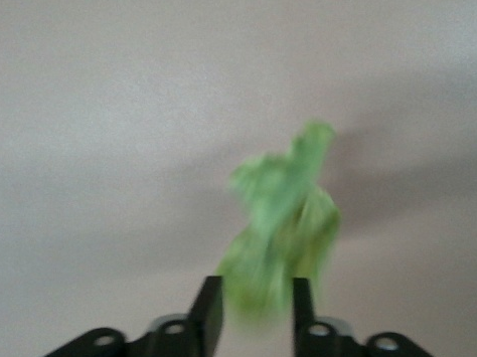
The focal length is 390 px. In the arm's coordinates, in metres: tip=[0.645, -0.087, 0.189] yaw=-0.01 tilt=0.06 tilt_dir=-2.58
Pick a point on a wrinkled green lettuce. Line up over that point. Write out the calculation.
Wrinkled green lettuce: pixel (285, 242)
Spot straight below the gripper: (264, 278)
Gap right in the image ~ 0.010 m
Gap up in the image ~ 0.014 m
Image right, in the arm's axes = (cos(yaw), sin(yaw)) = (cos(-0.01), sin(-0.01)) = (1.000, -0.010)
Image up, in the arm's axes = (-sin(yaw), cos(yaw)) = (0.010, 1.000)
Move = gap right * image right + gap up * image up = 0.010 * (1.000, -0.010) + 0.014 * (0.010, 1.000) = (0.010, 0.014) m
Target = tip + move = (0.645, -0.087) + (0.010, 0.014) = (0.655, -0.073) m
Distance to move = sqrt(0.010**2 + 0.014**2) = 0.017 m
Lined up before the move (within 0.02 m)? 0.017 < 0.02, so yes
